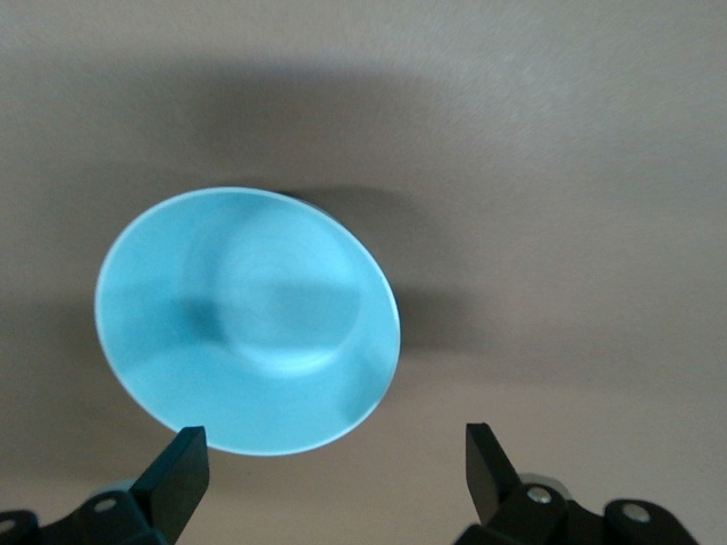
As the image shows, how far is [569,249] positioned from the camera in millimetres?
199

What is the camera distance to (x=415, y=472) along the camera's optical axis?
0.251 m

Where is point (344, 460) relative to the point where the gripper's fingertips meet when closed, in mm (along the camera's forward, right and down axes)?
(85, -1, 46)

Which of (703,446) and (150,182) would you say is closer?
(150,182)

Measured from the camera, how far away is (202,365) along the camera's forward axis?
0.211 m

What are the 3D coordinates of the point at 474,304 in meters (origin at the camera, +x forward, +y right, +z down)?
(0.211, 0.052, 0.015)

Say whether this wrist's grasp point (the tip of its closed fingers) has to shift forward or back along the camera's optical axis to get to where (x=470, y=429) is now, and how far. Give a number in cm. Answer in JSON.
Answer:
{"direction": "back", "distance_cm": 2.2}

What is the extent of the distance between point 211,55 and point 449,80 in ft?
0.312

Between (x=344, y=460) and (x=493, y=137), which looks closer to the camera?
(x=493, y=137)

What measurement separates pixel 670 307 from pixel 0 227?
31.8 centimetres

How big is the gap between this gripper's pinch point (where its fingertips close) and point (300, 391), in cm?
5.3

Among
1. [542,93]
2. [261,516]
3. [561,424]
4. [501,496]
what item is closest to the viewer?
[501,496]

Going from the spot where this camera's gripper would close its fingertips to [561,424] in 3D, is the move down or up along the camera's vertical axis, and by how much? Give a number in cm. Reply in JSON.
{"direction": "down", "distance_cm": 2.1}

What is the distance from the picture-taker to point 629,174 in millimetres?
186

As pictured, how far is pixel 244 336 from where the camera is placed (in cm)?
21.8

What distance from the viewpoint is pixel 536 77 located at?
0.568 ft

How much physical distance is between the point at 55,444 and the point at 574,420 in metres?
0.291

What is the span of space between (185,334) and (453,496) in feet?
0.582

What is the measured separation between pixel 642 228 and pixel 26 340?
30.5 centimetres

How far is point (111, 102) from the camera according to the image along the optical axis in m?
0.181

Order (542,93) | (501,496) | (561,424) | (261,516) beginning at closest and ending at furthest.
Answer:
(501,496)
(542,93)
(561,424)
(261,516)

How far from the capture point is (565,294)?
0.680ft

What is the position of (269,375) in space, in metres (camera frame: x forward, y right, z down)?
(0.221, -0.048, 0.051)

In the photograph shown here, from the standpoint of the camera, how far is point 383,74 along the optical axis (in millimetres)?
174

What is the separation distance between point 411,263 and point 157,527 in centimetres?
13.7

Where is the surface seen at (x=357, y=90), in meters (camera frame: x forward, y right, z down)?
(0.177, -0.004, -0.074)
